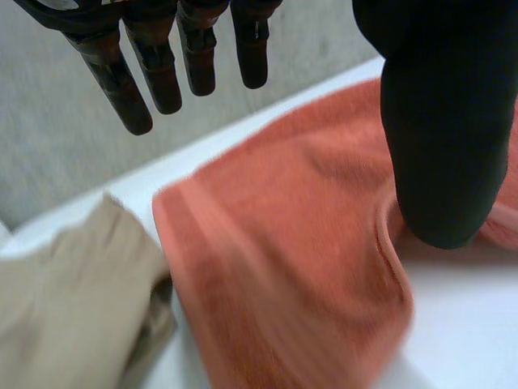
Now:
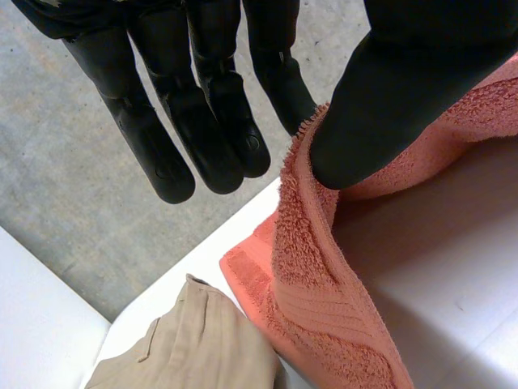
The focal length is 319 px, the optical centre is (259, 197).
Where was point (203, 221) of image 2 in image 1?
[132, 155]
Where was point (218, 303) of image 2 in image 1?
[127, 220]
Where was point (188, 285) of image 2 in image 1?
[104, 200]
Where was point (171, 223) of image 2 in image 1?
[99, 148]
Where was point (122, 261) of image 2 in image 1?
[37, 173]
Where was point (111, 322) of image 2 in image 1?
[11, 228]
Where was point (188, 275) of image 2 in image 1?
[105, 193]
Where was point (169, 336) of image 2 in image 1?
[76, 237]
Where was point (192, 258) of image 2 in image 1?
[112, 186]
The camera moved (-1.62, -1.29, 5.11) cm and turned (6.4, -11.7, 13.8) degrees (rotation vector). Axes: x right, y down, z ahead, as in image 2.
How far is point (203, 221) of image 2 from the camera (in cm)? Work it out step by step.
Same point in image 1: (132, 155)
Lens distortion: small
With the camera's turn undone = (132, 155) rotated by (-6.4, 11.7, -13.8) degrees = (201, 214)
Parallax in y = 214 - 221 = -7 px, too small to triangulate
Depth: about 66.5 cm
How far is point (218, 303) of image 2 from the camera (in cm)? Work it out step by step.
Same point in image 1: (127, 220)
Lens distortion: small
With the camera's turn undone = (127, 220) rotated by (-6.4, 11.7, -13.8) degrees = (209, 276)
Parallax in y = 276 - 303 = -27 px
Pixels from centre = 276 - 197 = 79 px
Depth = (focal length * move down - pixels from centre * move ahead) / parallax = (319 * (-1.29) - 79 * 5.11) / (-27) = (-411.51 - 403.69) / (-27) = -815.2 / (-27) = 30.2 cm
